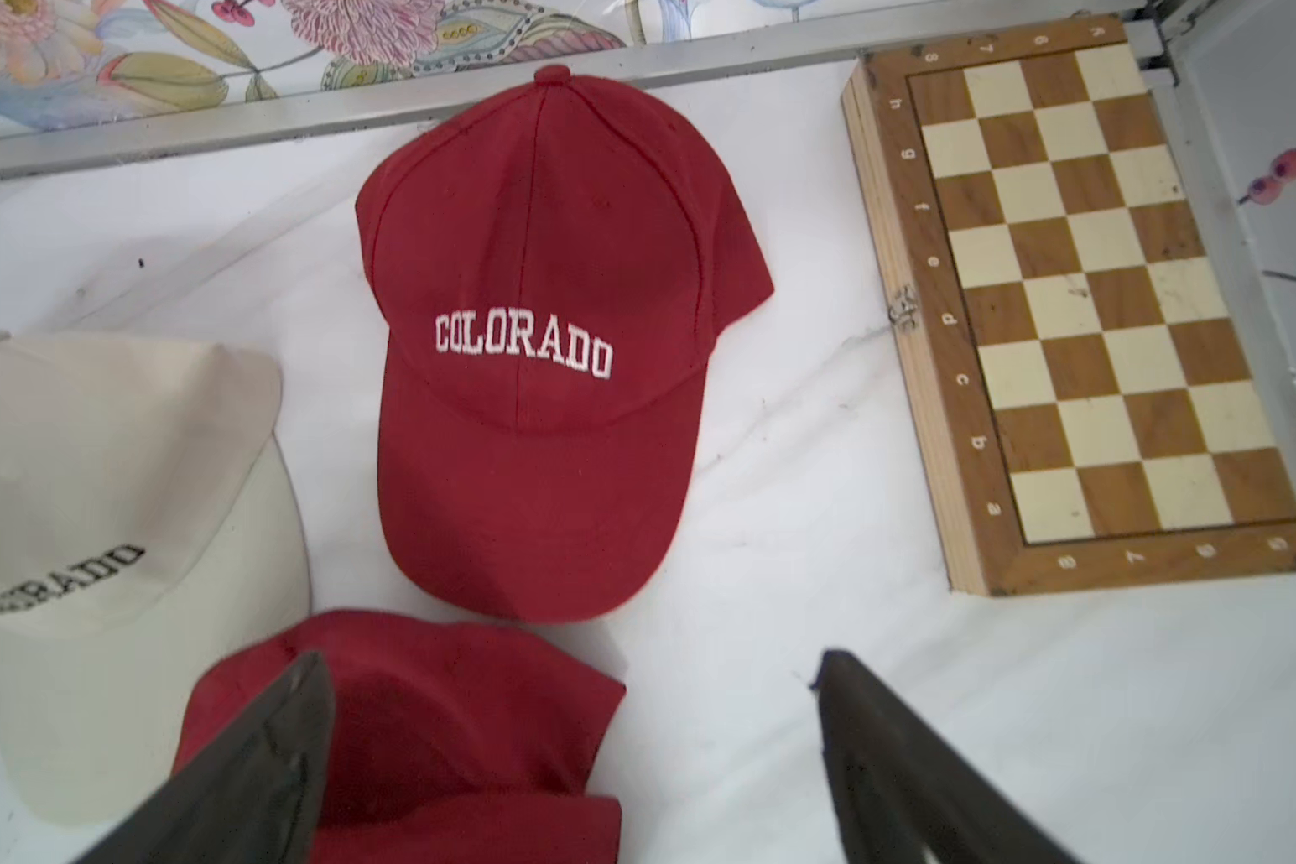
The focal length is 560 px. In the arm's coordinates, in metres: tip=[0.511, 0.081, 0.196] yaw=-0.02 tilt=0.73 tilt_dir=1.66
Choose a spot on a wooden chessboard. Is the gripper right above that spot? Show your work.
Wooden chessboard: at (1078, 296)
Going straight down, the gripper lands at: (610, 593)
Offset right in the picture: about 0.204 m
Offset up in the picture: about 0.118 m
Picture right, in the arm's axes = (cos(yaw), sin(yaw)) = (cos(-0.02), sin(-0.02)) = (1.000, -0.020)
Picture up, in the arm's axes = (-sin(yaw), cos(yaw)) = (0.020, 1.000)
Move = offset right * picture right + offset up * picture up = 0.204 * (1.000, -0.020) + 0.118 * (0.020, 1.000) = (0.206, 0.114) m
New position = tip + move = (0.511, 0.081) + (0.206, 0.114) = (0.717, 0.195) m
Length of the move = sqrt(0.206^2 + 0.114^2) = 0.235 m
Lined up (within 0.02 m)? 0.235 >= 0.02, so no
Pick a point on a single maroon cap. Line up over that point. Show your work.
Single maroon cap: at (537, 340)
Going straight down, the gripper lands at: (610, 593)
Offset right in the picture: about -0.028 m
Offset up in the picture: about 0.093 m
Picture right, in the arm's axes = (cos(yaw), sin(yaw)) = (cos(-0.02), sin(-0.02)) = (1.000, -0.020)
Picture up, in the arm's axes = (-sin(yaw), cos(yaw)) = (0.020, 1.000)
Move = offset right * picture right + offset up * picture up = -0.028 * (1.000, -0.020) + 0.093 * (0.020, 1.000) = (-0.026, 0.094) m
New position = tip + move = (0.511, 0.081) + (-0.026, 0.094) = (0.485, 0.175) m
Length of the move = sqrt((-0.026)^2 + 0.094^2) = 0.098 m
Already lined up (within 0.02 m)? 0.098 >= 0.02, so no
